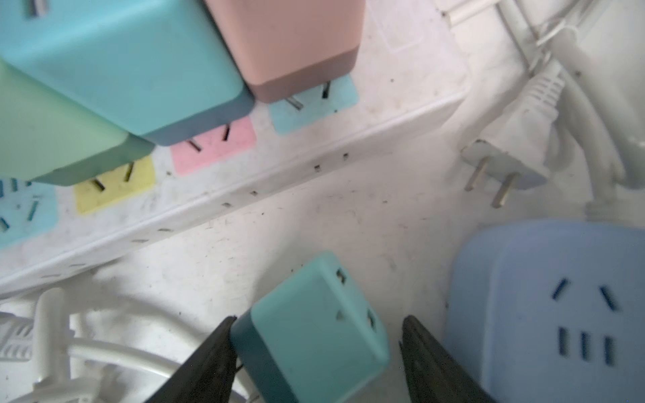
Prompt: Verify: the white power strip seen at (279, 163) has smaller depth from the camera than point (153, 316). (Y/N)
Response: Y.

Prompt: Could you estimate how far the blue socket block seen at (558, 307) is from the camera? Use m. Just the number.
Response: 0.070

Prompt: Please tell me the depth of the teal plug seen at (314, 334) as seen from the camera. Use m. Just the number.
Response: 0.073

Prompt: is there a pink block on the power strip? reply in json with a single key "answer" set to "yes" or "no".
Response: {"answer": "yes"}

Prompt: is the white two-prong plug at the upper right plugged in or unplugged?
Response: unplugged, lying loose

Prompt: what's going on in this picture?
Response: dark gripper fingers are at a teal block on a white surface, with a white power strip holding pastel blocks, some white cables and a blue socket block around it.

